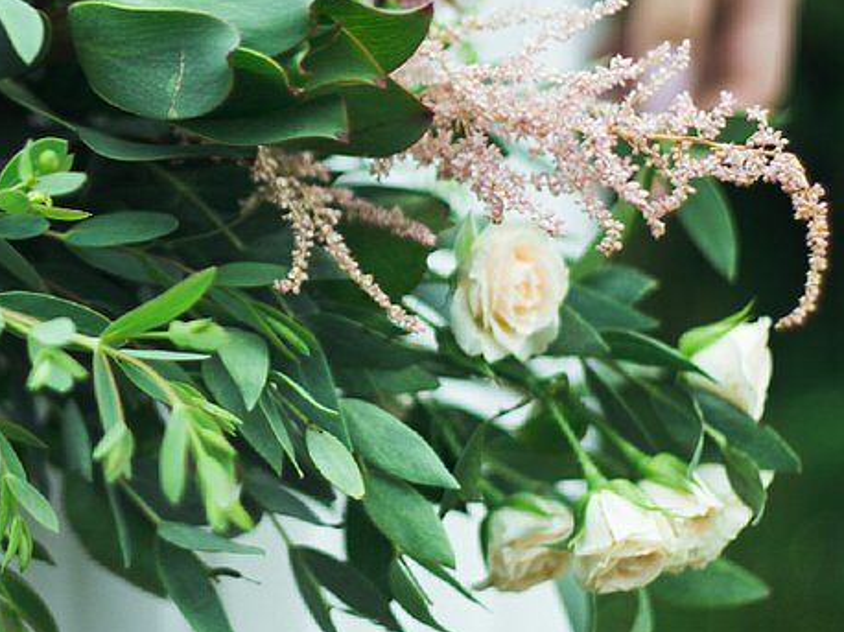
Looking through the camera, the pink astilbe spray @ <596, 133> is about 81.8 cm away.
